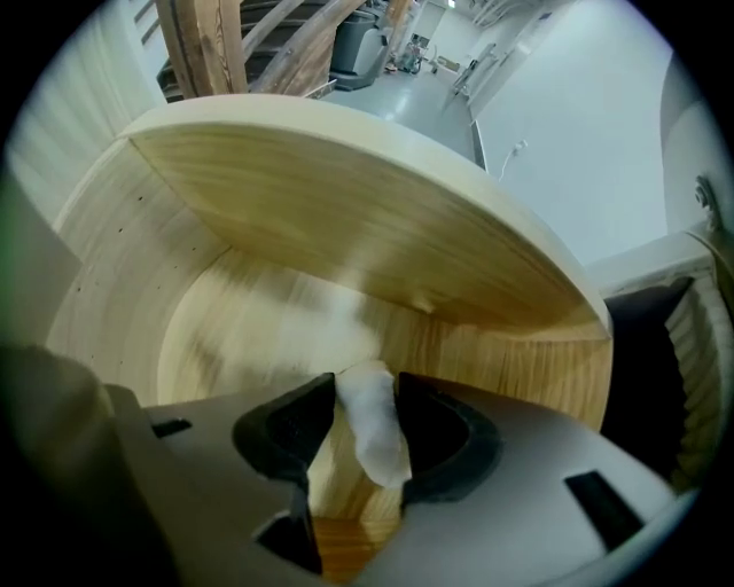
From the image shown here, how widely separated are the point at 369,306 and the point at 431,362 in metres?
0.06

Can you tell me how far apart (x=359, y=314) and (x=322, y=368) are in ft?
0.14

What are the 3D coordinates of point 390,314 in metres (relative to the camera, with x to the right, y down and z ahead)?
(0.017, 0.018, 0.120)

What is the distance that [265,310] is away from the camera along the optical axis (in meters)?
0.11

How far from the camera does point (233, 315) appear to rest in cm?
10.2

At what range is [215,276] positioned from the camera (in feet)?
0.34

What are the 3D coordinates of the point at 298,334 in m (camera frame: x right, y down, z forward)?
(-0.045, 0.030, 0.109)

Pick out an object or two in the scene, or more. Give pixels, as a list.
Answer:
- wooden drawer (287, 229)

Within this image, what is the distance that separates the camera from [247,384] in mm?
97

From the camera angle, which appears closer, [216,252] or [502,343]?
[216,252]

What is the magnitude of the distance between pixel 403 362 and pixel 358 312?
0.05 meters

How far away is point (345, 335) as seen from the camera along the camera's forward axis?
0.371ft

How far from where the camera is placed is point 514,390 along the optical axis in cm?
10.5

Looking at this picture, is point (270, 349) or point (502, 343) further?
point (502, 343)

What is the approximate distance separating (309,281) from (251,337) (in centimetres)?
5.6

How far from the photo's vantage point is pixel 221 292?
10.2cm

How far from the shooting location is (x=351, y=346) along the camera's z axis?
0.369 feet
